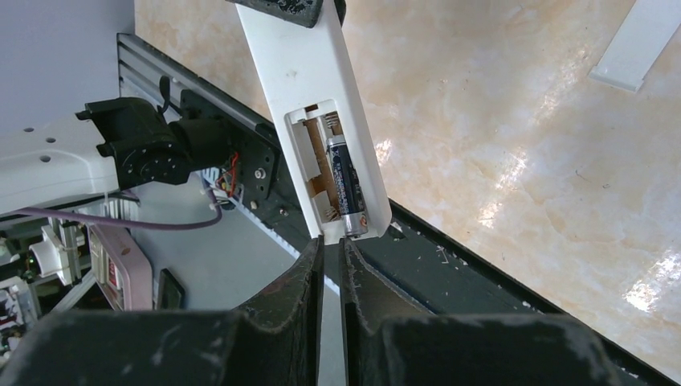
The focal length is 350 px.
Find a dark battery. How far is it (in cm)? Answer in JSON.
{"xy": [351, 200], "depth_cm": 14.4}
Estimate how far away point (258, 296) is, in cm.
8.5
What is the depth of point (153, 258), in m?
0.729
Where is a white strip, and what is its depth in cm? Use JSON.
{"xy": [651, 23], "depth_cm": 18.8}
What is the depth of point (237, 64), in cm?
40.8
